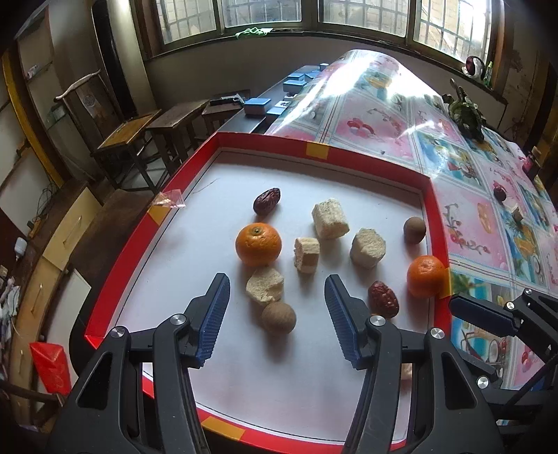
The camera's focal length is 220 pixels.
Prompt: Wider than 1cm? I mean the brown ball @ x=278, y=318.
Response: Yep

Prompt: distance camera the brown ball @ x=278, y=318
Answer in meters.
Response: Approximately 0.121m

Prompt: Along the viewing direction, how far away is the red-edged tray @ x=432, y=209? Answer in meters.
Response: Approximately 0.179m

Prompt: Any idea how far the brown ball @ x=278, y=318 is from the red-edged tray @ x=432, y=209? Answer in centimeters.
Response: Approximately 18.6cm

